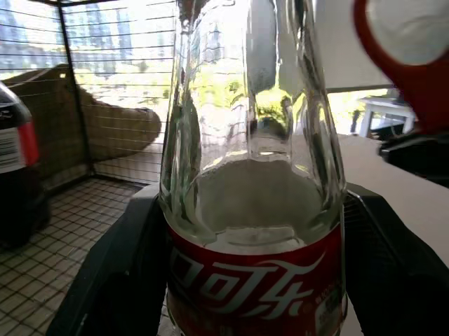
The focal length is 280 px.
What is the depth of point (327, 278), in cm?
6.5
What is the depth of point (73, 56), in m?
0.316
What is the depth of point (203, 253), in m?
0.063
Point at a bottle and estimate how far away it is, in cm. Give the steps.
Position in the image: (33, 218)
Edge pixels: (25, 106), (25, 243)
Apparent size = 243 - 106 = 137 px
Physical size ≈ 10.6 cm
Depth = focal length * physical size / apparent size = 280 * 10.6 / 137 = 21.7 cm
